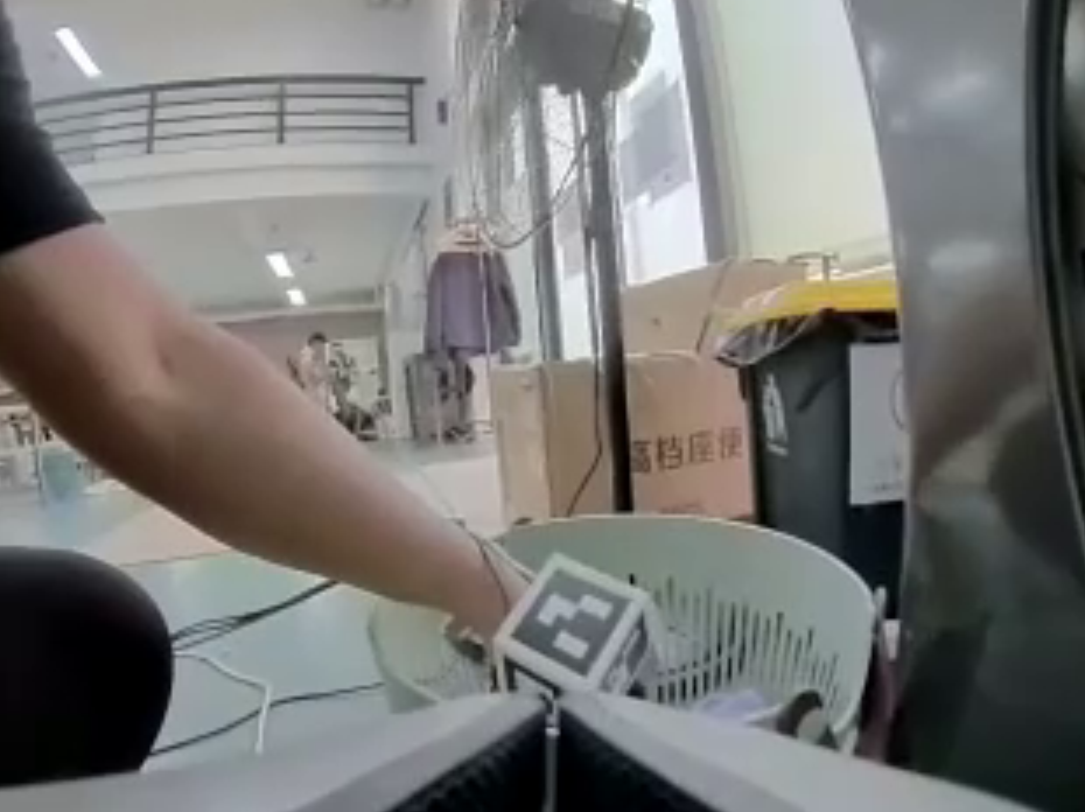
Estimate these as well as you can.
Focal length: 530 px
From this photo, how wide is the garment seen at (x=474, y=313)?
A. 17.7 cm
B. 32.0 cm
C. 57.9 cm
C.
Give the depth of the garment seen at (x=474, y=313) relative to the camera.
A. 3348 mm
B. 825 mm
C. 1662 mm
A.
